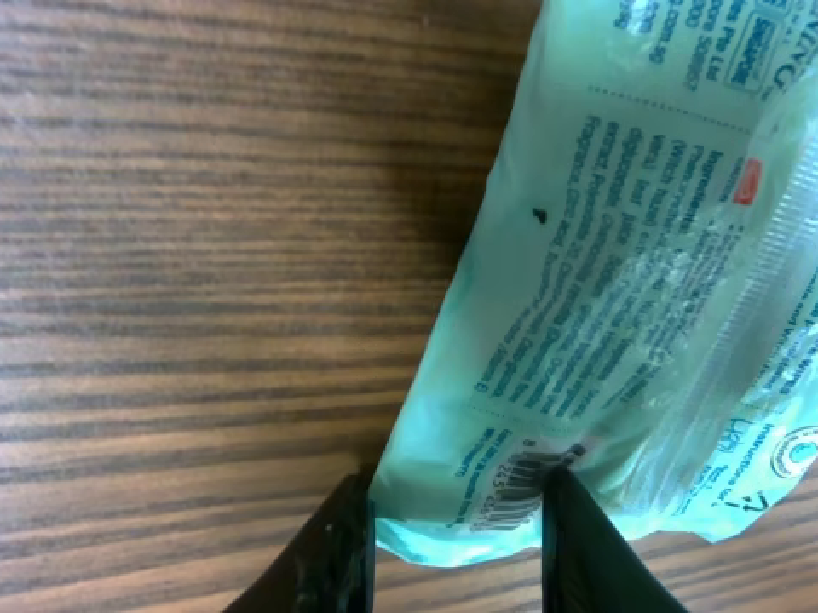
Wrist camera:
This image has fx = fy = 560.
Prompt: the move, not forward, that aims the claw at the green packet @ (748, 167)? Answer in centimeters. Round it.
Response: Right 4 centimetres, up 6 centimetres.

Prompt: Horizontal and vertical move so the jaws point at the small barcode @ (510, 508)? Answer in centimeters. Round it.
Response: Right 1 centimetre, down 0 centimetres.

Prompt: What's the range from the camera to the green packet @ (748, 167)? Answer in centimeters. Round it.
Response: 7 centimetres.

